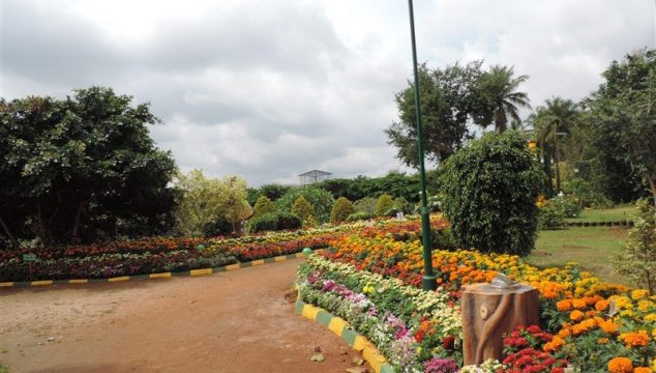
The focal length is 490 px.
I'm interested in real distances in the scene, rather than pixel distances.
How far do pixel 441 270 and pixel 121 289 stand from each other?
319 inches

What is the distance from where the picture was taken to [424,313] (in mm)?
4969

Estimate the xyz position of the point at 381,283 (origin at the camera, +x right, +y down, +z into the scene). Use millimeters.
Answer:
(687, 1247, 6262)

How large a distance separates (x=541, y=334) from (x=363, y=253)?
482 centimetres

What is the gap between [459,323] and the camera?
4250 mm

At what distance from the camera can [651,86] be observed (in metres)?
19.3

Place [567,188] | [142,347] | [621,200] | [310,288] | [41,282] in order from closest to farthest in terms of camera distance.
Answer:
[142,347], [310,288], [41,282], [621,200], [567,188]

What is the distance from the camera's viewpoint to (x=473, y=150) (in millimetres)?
9305

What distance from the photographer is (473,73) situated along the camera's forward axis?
38781mm

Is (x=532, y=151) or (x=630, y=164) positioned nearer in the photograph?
(x=532, y=151)

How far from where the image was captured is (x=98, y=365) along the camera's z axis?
5.86 meters

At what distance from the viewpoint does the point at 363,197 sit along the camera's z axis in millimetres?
34500

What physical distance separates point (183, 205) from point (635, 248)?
1701 cm

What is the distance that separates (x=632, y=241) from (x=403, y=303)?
4081 mm

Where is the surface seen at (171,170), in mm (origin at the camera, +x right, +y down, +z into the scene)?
(-4905, -502, 15195)

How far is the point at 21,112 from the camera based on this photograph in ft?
46.2

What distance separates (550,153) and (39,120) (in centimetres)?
4159

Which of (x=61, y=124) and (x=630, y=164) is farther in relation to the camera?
(x=630, y=164)

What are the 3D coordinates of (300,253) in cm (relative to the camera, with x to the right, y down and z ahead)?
(-86, 208, 1516)

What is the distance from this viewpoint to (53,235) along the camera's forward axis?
1661cm

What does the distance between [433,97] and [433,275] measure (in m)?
31.9

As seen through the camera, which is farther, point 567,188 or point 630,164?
point 567,188

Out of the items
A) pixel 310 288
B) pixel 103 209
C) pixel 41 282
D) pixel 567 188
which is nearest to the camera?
pixel 310 288
